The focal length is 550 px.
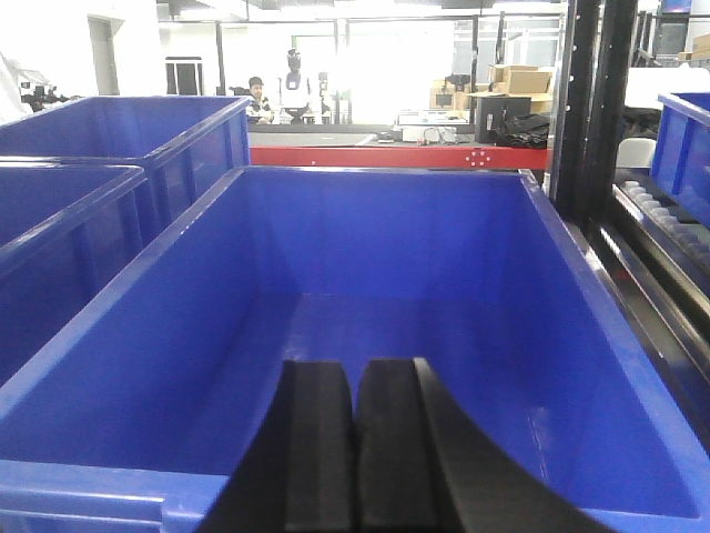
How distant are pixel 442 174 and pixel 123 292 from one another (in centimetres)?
39.0

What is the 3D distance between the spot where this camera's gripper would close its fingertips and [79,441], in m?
0.29

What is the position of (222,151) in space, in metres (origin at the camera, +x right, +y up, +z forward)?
(-0.236, 0.173, 0.984)

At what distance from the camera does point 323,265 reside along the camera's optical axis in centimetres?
70.6

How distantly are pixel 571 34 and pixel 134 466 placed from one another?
2.974 ft

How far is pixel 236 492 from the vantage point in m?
0.08

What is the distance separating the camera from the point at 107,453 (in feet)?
1.23

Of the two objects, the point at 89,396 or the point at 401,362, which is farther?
the point at 89,396

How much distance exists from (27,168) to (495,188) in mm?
593

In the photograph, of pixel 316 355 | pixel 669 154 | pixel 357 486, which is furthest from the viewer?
pixel 669 154

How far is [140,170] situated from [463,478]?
67.4 centimetres

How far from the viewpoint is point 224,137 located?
0.99m

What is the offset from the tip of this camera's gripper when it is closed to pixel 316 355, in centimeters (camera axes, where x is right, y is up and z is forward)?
(-4.1, -8.8, 47.9)

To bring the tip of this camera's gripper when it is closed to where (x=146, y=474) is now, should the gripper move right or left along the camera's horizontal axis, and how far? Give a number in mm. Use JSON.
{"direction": "left", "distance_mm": 96}

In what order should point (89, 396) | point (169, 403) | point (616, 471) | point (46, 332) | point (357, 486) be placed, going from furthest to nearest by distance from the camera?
point (46, 332) > point (169, 403) > point (89, 396) > point (616, 471) > point (357, 486)

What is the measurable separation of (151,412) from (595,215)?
0.82 metres

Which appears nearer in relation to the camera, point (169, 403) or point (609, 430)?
point (609, 430)

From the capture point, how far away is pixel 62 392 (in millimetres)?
329

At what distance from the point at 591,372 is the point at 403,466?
0.32 metres

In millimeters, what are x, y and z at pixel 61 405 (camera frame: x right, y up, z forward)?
(-173, -93, 327)

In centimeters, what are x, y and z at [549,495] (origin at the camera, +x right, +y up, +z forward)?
(2.7, -3.4, 7.7)

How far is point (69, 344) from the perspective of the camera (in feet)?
1.12

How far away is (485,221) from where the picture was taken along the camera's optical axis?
2.188 feet

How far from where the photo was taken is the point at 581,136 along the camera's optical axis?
970 millimetres

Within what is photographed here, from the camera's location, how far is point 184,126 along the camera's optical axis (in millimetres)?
1152

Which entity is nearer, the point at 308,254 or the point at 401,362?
the point at 401,362

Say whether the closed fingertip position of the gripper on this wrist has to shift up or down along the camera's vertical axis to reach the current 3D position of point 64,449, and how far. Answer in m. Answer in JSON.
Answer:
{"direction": "down", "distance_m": 0.089}
